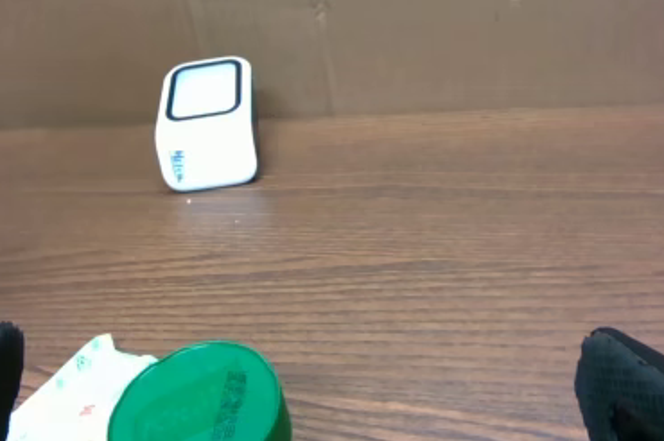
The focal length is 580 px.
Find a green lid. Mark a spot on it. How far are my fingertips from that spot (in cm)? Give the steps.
Where the fingertips would meet: pixel (300, 354), depth ≈ 9.5 cm
Green lid: pixel (201, 409), depth ≈ 21.4 cm
Forward = object depth − fingertip depth = 21.4 − 9.5 = 11.9 cm
Right of the fingertips ≈ -3.7 cm
Down from the fingertips ≈ 6.4 cm
Distance = √(forward² + right² + down²) = √(11.9² + (-3.7)² + 6.4²) = 14.0 cm
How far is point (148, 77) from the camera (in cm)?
70.8
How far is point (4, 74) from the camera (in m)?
0.772
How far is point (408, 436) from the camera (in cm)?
28.3
